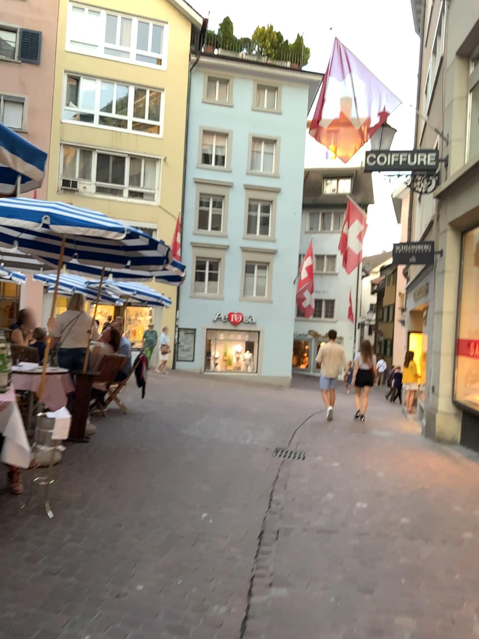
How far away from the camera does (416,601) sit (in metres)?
2.85

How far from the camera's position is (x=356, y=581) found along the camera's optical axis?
120 inches

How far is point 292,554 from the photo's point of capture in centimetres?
341

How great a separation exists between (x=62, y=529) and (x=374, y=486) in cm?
286

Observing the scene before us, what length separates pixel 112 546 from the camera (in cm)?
322

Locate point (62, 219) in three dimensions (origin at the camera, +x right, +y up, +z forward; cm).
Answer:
(-137, 72, 416)

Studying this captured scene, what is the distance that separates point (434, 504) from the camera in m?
4.52

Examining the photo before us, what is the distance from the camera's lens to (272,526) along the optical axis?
3877 mm

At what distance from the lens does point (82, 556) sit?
10.00ft

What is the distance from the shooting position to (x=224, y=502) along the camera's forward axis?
4.33 metres

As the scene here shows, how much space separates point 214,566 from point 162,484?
156cm

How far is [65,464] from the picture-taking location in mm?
4867

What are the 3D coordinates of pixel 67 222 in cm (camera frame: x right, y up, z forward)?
(-135, 71, 422)

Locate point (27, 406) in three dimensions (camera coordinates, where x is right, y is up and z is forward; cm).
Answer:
(-139, -62, 350)
